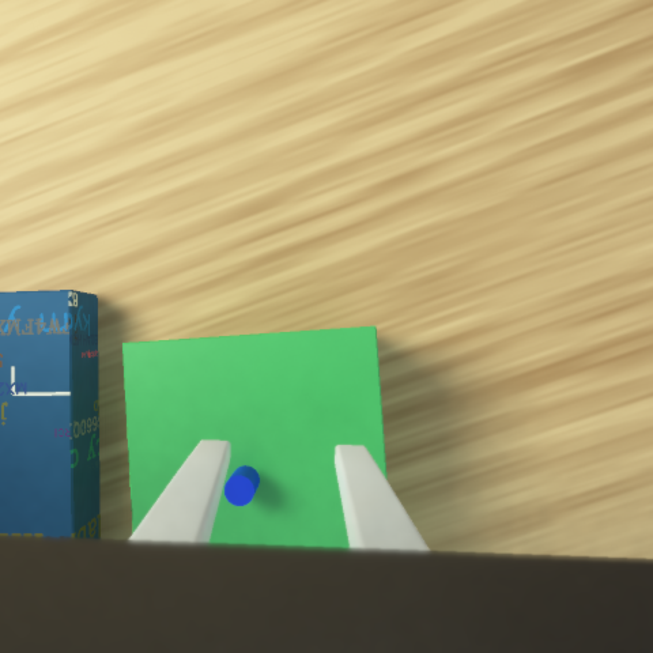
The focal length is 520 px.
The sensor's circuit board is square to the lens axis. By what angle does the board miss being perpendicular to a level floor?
roughly 89 deg

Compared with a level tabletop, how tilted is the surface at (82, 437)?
roughly 90 deg

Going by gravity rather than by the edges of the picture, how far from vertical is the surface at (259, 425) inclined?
roughly 90 deg

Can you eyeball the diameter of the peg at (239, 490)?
roughly 0.009 m

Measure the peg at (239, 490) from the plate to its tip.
roughly 0.013 m

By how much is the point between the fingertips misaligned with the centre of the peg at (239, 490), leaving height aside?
roughly 0.028 m

